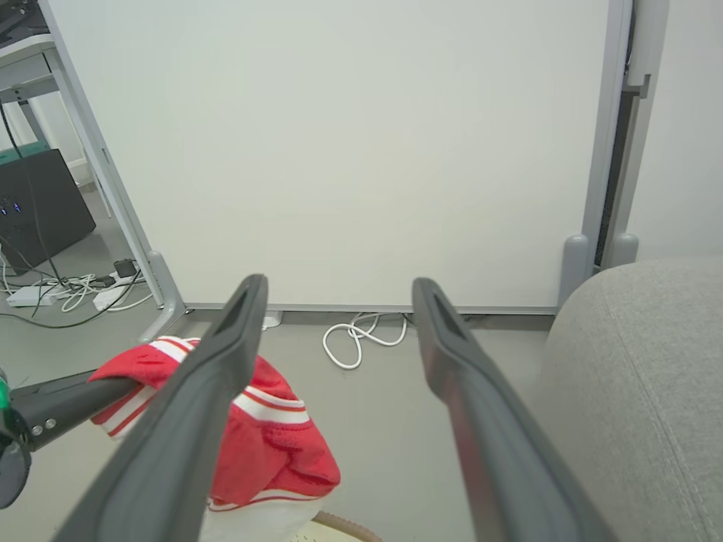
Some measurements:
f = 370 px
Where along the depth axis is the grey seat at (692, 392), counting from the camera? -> I'd say 255 millimetres.
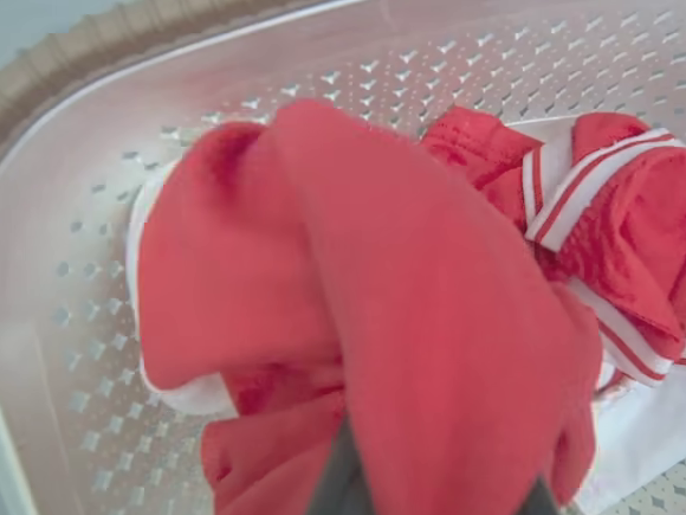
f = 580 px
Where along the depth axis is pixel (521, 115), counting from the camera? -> I'd say 241 millimetres.
